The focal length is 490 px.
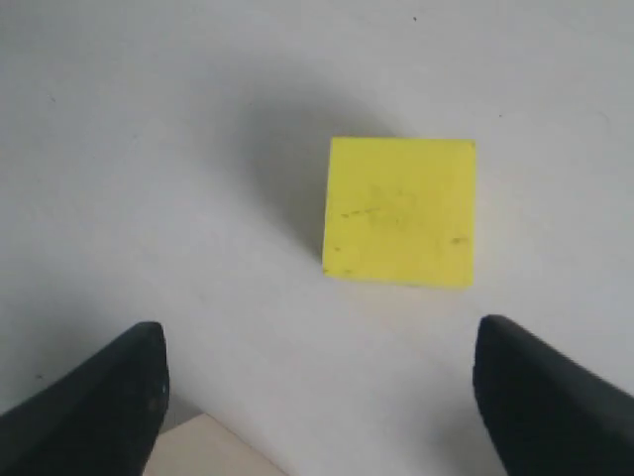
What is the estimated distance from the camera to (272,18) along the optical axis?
292 millimetres

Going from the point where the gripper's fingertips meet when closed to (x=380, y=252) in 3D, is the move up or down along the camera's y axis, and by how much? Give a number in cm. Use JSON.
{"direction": "up", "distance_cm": 2.0}

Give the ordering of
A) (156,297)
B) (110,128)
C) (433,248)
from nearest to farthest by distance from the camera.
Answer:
(433,248)
(156,297)
(110,128)

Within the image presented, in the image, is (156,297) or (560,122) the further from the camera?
(156,297)

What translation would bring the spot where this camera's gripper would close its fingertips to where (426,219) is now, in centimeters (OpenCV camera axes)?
(4.3, -3.3, 7.8)

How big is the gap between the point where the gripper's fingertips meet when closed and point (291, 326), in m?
0.14

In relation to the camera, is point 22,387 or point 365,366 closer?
point 365,366

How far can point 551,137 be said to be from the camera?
253 millimetres

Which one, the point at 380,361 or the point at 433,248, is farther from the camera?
the point at 380,361

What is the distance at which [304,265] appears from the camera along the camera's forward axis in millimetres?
266

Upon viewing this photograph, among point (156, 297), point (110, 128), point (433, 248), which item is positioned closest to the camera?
point (433, 248)

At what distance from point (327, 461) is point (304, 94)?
0.646 feet

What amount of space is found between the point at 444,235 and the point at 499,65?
0.397 ft

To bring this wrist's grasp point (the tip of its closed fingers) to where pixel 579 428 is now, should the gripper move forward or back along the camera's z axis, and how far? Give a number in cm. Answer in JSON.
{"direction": "back", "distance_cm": 4.3}

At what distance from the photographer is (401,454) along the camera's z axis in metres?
0.24

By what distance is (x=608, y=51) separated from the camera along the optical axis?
25.5cm

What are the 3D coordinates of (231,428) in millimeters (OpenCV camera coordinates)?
(-44, 111, 260)

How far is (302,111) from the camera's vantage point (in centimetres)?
28.0

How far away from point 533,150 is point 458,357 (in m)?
0.11

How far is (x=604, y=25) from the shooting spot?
0.26 metres

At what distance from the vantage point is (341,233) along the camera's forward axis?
20.4 cm

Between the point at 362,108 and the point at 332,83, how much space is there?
0.076 ft

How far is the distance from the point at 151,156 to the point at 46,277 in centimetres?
9.5

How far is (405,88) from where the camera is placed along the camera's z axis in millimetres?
271

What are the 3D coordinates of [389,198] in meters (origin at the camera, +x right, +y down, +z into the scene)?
(0.031, -0.008, 0.202)

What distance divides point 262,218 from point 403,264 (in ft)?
0.34

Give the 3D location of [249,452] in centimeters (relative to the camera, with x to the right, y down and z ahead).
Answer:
(-3.3, 11.8, 24.8)
